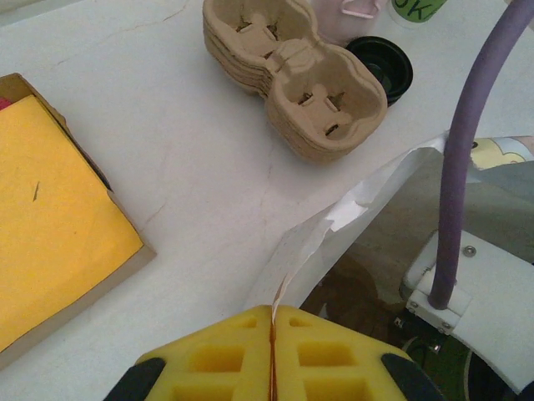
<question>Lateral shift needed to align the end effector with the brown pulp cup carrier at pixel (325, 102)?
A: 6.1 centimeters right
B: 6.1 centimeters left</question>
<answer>A</answer>
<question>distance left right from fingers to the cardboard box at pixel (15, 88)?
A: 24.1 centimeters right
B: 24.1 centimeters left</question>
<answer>B</answer>
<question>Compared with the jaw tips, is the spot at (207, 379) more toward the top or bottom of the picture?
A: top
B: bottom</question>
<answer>B</answer>
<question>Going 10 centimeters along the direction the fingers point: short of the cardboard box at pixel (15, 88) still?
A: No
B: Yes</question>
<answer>B</answer>
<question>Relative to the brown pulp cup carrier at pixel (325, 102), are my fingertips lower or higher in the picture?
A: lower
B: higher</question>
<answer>A</answer>
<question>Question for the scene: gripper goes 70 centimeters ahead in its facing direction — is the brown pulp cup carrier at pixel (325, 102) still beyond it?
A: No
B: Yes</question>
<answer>A</answer>
